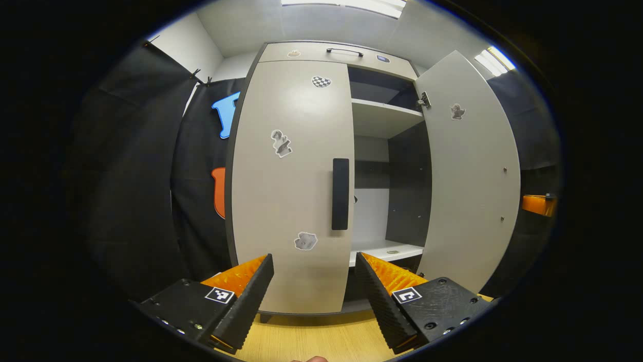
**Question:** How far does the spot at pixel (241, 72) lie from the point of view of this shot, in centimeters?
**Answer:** ~69.9 cm

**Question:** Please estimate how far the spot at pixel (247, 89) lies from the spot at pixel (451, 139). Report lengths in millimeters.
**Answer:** ~482 mm

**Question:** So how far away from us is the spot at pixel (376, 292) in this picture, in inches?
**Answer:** ~3.1 in

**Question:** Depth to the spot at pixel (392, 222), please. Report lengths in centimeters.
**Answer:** ~57.3 cm

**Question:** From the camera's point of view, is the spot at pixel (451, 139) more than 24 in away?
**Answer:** no

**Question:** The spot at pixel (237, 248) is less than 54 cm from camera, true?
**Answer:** yes

